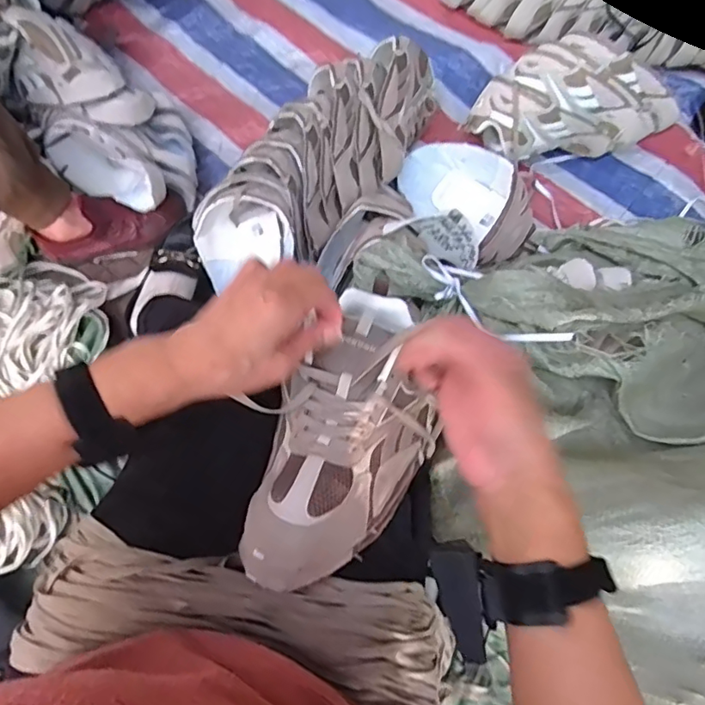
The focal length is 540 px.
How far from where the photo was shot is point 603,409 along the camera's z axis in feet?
1.999

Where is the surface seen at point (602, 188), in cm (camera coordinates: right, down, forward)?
(43.1, -28.2, 92.5)

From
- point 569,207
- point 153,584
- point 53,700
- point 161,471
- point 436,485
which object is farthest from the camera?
point 569,207

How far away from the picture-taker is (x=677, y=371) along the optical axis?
0.665 m

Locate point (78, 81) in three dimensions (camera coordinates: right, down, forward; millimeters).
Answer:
(-408, -404, 799)

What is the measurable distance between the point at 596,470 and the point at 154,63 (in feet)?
3.336

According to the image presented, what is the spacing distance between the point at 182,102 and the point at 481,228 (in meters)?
0.569

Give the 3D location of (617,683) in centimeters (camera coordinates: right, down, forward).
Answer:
(14.8, 18.4, 29.8)

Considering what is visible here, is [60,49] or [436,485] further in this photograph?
[60,49]

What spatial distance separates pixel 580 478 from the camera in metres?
0.555

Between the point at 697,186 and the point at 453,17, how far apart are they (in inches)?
21.09

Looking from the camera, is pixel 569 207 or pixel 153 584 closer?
pixel 153 584

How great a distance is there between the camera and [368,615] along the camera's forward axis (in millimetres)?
416

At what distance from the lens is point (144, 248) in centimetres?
91.3

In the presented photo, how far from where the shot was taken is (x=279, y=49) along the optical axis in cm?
101.0

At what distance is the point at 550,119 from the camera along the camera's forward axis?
0.824m

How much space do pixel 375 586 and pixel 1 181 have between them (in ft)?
2.367

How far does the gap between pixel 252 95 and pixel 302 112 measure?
0.273 m

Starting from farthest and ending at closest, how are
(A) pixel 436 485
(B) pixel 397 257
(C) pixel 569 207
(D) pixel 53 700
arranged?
(C) pixel 569 207 → (B) pixel 397 257 → (A) pixel 436 485 → (D) pixel 53 700

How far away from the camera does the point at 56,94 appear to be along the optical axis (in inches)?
31.98

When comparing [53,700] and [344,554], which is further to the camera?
[344,554]

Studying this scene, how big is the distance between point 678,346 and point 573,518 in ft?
1.352

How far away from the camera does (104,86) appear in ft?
2.610
